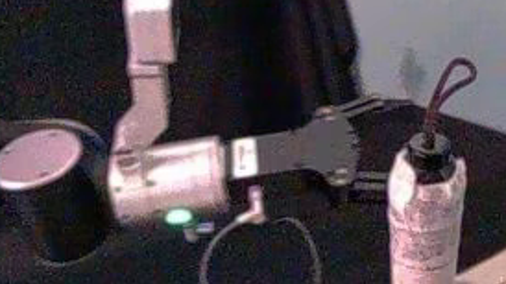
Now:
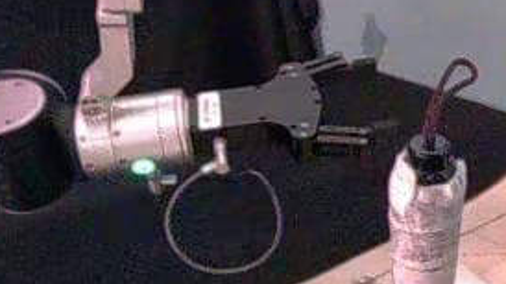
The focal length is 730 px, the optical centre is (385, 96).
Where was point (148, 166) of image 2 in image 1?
[184, 216]
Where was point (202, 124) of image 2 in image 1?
[237, 172]
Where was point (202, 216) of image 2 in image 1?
[239, 267]
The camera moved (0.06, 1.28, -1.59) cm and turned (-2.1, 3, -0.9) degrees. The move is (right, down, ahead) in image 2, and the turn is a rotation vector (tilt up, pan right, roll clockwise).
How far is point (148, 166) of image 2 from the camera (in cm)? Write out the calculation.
In image 1: (184, 216)
Lens distortion: small
Without the rotation = (184, 216) rotated by (2.1, -3, 0.9) degrees = (142, 187)
Disparity in y = 187 − 166 = 21 px
Pixels from centre = 187 − 96 = 91 px
Depth = (focal length × move down − pixels from centre × move ahead) ÷ disparity = (730 × 1.28 − 91 × (-1.59)) ÷ 21 = (934.4 − (-144.69)) ÷ 21 = 1079.09 ÷ 21 = 51.4 cm
